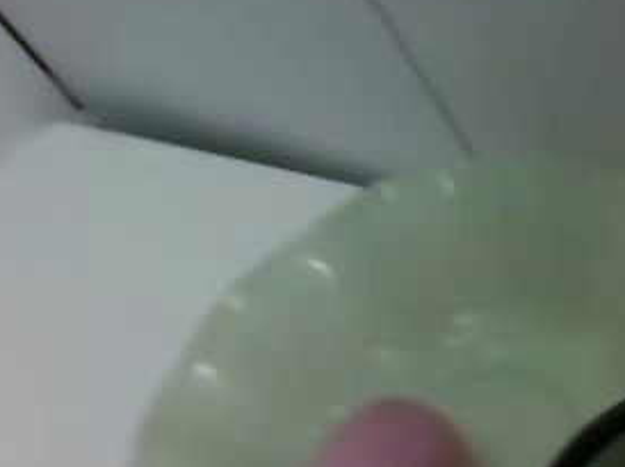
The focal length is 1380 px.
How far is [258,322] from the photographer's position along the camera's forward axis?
542mm

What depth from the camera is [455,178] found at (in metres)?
0.53

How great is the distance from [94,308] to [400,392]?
22.1 cm

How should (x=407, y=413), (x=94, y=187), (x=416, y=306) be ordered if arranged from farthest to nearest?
1. (x=94, y=187)
2. (x=416, y=306)
3. (x=407, y=413)

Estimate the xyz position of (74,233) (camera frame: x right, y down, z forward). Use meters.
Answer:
(-0.129, -0.001, 0.766)

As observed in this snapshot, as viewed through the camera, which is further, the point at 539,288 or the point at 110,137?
the point at 110,137

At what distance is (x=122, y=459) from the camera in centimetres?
61.1

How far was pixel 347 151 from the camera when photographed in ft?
2.15

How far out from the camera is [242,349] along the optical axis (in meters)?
0.54

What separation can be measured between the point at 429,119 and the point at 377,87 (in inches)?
1.08

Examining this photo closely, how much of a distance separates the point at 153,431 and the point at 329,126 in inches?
7.36

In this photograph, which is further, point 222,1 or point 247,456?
point 222,1

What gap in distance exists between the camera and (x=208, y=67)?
0.69m

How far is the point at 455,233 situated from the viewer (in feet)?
1.75

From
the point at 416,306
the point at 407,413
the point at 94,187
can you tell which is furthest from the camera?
the point at 94,187

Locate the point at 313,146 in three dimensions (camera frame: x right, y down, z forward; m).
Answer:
(0.000, -0.043, 0.680)

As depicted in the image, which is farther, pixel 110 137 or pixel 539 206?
pixel 110 137

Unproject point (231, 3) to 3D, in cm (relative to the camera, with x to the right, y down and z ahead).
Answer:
(-3.6, -10.1, 60.4)

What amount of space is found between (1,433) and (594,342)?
12.11 inches

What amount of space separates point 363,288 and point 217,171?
0.686ft

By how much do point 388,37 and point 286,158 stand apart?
0.20 meters

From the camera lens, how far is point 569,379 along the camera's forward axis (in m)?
0.50

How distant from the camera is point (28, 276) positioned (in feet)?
2.49
